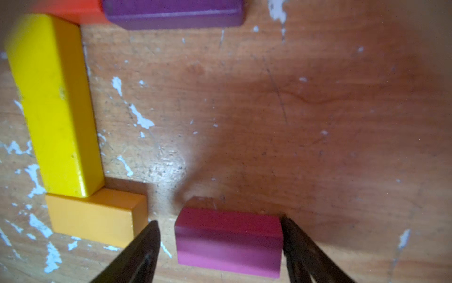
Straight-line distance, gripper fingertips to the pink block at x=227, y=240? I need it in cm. Distance from the claw tips to the pink block at x=227, y=240 is estimated at 0.9cm.
